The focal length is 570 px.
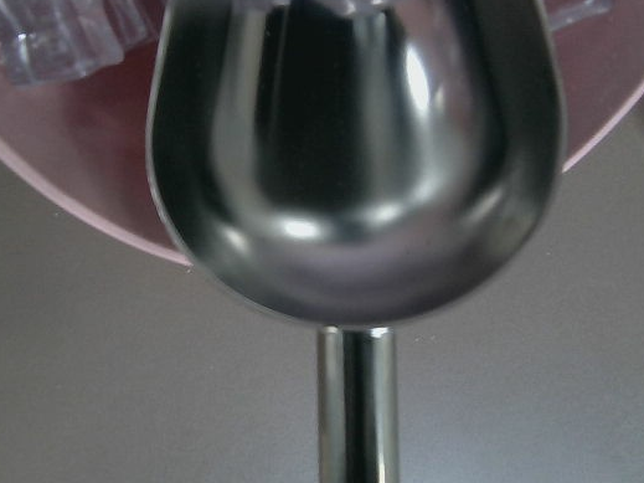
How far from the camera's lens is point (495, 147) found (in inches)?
5.29

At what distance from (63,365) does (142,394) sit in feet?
0.118

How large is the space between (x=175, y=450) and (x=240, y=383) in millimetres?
45

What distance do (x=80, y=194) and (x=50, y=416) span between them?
15.5 cm

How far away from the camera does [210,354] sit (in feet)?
0.849

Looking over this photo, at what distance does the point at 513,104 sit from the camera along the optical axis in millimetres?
134

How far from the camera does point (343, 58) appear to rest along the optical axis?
145mm

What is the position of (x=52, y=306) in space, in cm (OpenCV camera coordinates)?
(-11.1, 2.7, 23.4)

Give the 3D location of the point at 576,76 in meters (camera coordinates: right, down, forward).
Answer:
(0.079, -0.051, 0.179)

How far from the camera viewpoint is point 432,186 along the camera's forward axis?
135 millimetres

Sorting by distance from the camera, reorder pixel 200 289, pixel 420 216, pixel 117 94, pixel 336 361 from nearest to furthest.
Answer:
pixel 336 361, pixel 420 216, pixel 117 94, pixel 200 289

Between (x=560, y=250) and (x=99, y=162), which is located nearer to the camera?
(x=99, y=162)

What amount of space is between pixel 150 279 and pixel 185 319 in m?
0.024

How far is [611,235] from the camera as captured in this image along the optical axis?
28.9 centimetres

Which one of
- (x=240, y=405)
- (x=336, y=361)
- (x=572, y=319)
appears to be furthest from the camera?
(x=572, y=319)

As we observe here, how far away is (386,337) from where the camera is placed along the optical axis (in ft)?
0.353

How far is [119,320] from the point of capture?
243 mm

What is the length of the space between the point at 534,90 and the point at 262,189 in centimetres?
6.6

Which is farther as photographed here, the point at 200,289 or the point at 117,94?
the point at 200,289

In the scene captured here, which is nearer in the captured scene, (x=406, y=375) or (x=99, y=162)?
(x=99, y=162)

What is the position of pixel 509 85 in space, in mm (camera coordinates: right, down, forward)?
(44, -37, 136)

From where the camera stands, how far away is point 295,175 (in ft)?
0.453

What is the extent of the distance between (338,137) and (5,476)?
0.745ft
